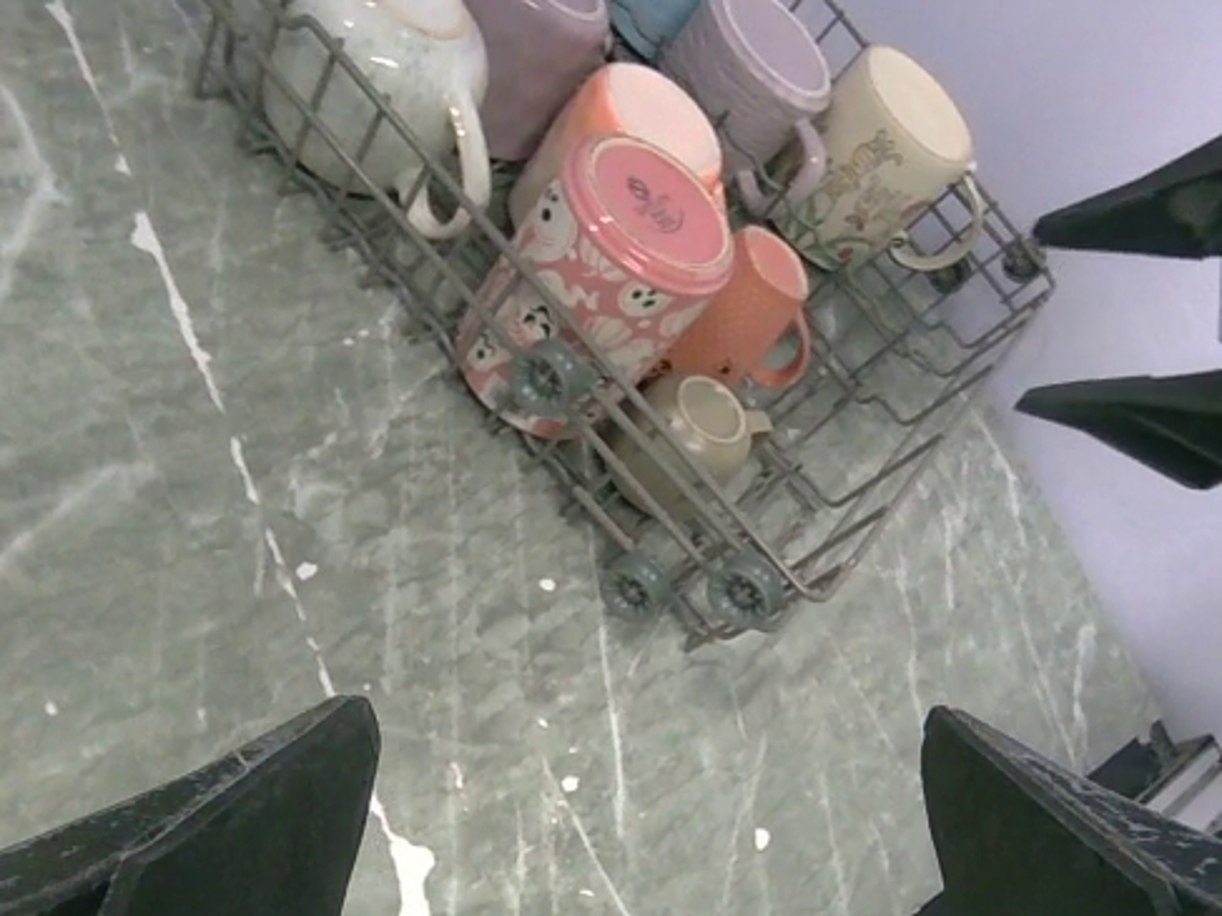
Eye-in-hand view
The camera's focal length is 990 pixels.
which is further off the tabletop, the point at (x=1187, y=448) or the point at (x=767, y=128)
point at (x=1187, y=448)
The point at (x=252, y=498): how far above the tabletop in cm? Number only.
0.0
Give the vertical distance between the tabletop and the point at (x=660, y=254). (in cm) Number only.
13.1
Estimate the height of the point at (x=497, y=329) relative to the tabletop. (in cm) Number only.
5.8
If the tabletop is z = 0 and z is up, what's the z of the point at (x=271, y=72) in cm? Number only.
4.9
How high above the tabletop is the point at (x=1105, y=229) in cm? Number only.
24.4
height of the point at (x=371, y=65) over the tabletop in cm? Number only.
8.3
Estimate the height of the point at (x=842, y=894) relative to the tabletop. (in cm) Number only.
0.0
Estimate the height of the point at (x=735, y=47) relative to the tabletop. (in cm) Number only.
9.3
